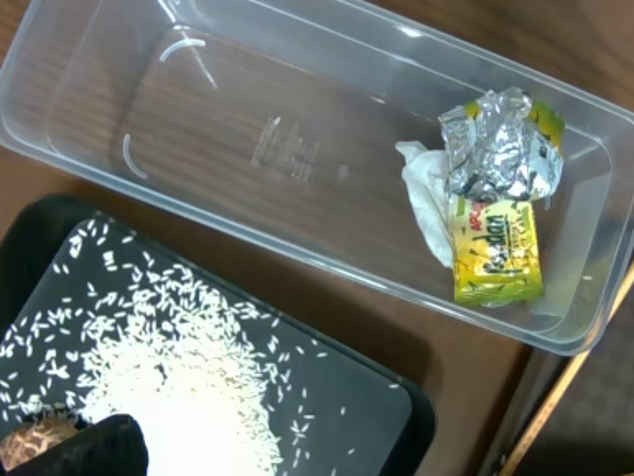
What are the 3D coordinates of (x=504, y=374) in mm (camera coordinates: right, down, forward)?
(125, 91, 341)

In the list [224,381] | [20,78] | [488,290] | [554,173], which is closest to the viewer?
[554,173]

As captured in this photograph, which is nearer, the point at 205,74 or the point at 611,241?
the point at 611,241

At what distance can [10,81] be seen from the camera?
0.28 m

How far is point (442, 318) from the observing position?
0.35 metres

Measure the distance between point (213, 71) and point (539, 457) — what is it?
1.100ft

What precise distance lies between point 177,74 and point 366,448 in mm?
276

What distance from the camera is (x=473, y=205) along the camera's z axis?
312mm

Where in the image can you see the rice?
[183,399]

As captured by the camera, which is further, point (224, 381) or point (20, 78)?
point (224, 381)

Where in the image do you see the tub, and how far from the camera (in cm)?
(117, 53), 34.7 cm

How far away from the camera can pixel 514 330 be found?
0.26 m

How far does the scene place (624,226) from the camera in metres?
0.26

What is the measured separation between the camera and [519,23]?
1.209ft

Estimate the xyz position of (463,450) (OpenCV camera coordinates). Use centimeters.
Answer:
(9.6, 14.0, 33.8)

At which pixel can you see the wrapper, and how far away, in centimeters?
[498, 219], 31.5 centimeters

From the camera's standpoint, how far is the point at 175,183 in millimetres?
369

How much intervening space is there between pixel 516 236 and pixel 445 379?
106 mm

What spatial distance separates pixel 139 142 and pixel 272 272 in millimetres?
122

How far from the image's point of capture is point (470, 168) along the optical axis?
279mm
